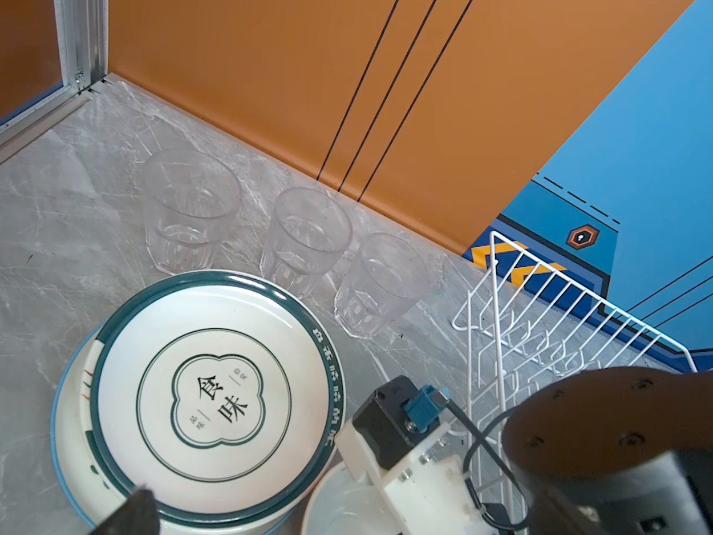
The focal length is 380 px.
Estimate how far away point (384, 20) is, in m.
0.452
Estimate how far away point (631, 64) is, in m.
0.445
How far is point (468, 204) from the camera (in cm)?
60.1
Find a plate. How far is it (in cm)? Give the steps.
Position in the image: (199, 401)
Endpoints: (104, 325), (292, 506)
Size in the image = sqrt((292 - 104)**2 + (506 - 325)**2) = 261 px
True size ~ 18.7 cm
Depth = focal length * true size / size in the image = 380 * 18.7 / 261 = 27.2 cm
